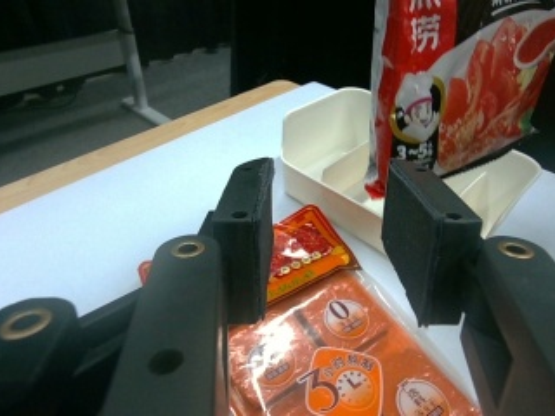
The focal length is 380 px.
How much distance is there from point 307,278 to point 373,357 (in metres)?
0.09

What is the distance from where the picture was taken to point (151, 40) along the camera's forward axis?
233.9 cm

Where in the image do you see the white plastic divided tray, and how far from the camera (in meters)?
[319, 143], 0.459 meters

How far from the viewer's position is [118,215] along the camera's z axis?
15.92 inches

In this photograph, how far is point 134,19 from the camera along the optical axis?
2209 mm

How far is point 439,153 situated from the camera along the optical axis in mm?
250

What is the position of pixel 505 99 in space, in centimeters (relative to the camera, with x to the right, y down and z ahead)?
(16.0, -7.6, 25.2)

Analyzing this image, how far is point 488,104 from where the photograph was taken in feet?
0.81

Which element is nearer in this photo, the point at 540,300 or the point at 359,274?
the point at 540,300

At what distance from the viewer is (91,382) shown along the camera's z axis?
2.51 inches

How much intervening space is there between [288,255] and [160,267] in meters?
0.29

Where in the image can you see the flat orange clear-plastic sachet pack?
(346, 364)

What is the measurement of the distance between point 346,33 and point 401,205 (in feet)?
4.46

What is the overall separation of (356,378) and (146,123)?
185.5 centimetres

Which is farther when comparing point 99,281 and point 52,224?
point 52,224

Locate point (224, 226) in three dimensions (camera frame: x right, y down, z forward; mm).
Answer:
(-11, 4, 79)

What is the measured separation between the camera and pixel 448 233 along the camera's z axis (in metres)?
0.08

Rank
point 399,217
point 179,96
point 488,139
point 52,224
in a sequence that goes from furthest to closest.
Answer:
point 179,96, point 52,224, point 488,139, point 399,217

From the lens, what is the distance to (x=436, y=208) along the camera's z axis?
0.261ft
